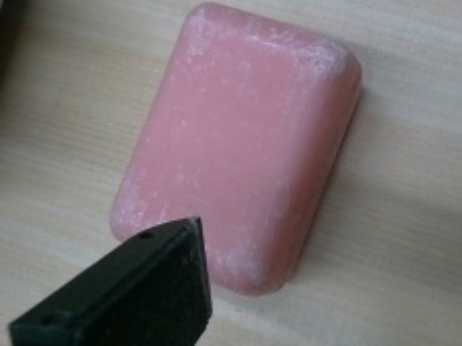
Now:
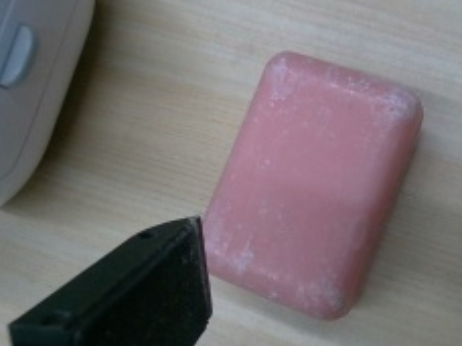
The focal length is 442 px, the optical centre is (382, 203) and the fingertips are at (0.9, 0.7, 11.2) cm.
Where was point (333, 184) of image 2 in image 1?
[253, 147]
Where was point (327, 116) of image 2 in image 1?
[247, 72]
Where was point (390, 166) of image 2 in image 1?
[316, 127]
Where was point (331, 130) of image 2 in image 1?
[251, 87]
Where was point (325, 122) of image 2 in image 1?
[245, 78]
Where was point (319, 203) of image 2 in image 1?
[237, 167]
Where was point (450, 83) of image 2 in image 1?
[397, 38]
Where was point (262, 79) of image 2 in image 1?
[181, 34]
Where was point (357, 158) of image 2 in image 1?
[279, 118]
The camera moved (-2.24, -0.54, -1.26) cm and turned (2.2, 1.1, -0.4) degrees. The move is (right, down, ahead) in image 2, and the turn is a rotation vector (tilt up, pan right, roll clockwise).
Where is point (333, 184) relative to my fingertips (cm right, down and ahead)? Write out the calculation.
Same point in image 1: (253, 147)
Lens distortion: small
With the camera's turn undone = (253, 147) rotated by (-2.2, -1.1, 0.4) degrees = (245, 163)
Parallax in x = 245 − 333 = -88 px
Pixels from centre = 245 − 382 = -137 px
Depth = (focal length × move right − pixels from centre × move ahead) ÷ parallax = (442 × (-2.24) − (-137) × (-1.26)) ÷ (-88) = (-990.08 − 172.62) ÷ (-88) = -1162.7 ÷ (-88) = 13.2 cm
Right of the camera = (x − centre x) × depth ÷ focal length = (333 − 382) × 13.2 ÷ 442 = -1.5 cm
Down from the camera = (y − centre y) × depth ÷ focal length = (184 − 203) × 13.2 ÷ 442 = -0.6 cm
Offset = (right, down, depth) − fingertips = (-1.5, -0.6, 13.2) − (0.9, 0.7, 11.2) = (-2.4, -1.3, 2.0) cm
Would the fingertips close on that exact spot? no
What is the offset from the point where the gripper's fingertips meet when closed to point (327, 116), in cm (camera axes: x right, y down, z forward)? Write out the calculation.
Same point in image 1: (247, 72)
Lens distortion: small
With the camera's turn undone = (247, 72) rotated by (-2.2, -1.1, 0.4) degrees = (240, 89)
Parallax in x = 240 − 327 = -87 px
Pixels from centre = 240 − 382 = -142 px
Depth = (focal length × move right − pixels from centre × move ahead) ÷ parallax = (442 × (-2.24) − (-142) × (-1.26)) ÷ (-87) = (-990.08 − 178.92) ÷ (-87) = -1169 ÷ (-87) = 13.4 cm
Right of the camera = (x − centre x) × depth ÷ focal length = (327 − 382) × 13.4 ÷ 442 = -1.7 cm
Down from the camera = (y − centre y) × depth ÷ focal length = (116 − 203) × 13.4 ÷ 442 = -2.6 cm
Offset = (right, down, depth) − fingertips = (-1.7, -2.6, 13.4) − (0.9, 0.7, 11.2) = (-2.6, -3.3, 2.2) cm
Would the fingertips close on that exact spot? no
